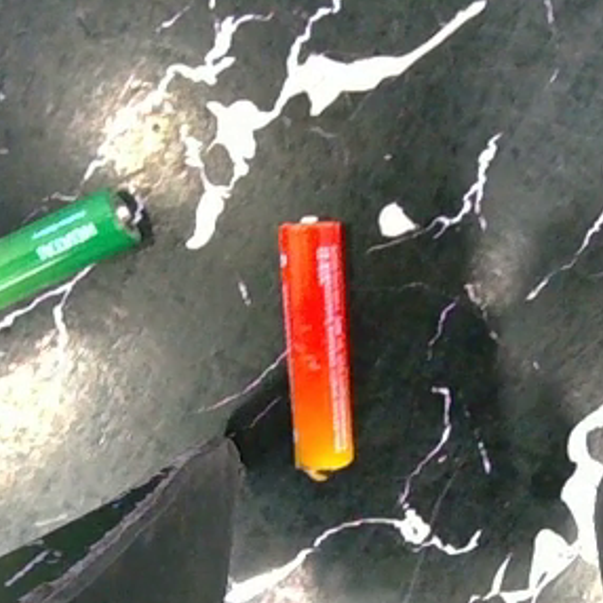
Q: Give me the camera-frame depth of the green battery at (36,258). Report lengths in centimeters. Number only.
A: 13.5
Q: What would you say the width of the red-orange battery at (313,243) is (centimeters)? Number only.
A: 1.0
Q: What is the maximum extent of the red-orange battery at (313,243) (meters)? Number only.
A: 0.045
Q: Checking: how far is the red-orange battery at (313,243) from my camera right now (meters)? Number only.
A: 0.137
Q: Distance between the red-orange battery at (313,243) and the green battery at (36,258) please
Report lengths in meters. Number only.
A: 0.045
